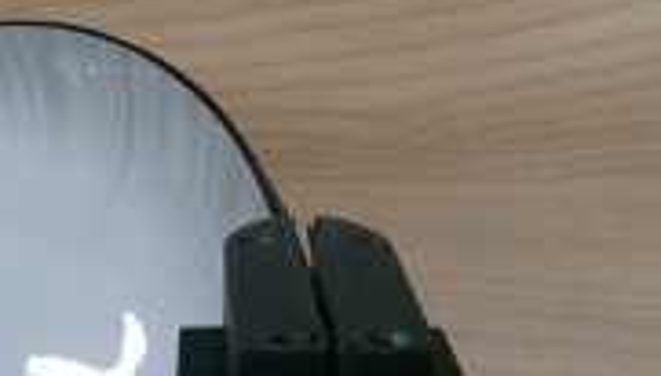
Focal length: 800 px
Given point (173,16) and point (524,169), the farther one from the lens is point (173,16).
The distance from the camera to point (242,78) exceeds that to point (626,202) by 4.3 cm.
A string stretched from point (199,334) to point (626,202) would measure 10.7 cm.
Relative to the camera, point (199,334) sits at a depth of 8.4 cm.
The picture puts point (74,136) at a depth of 16.5 cm.
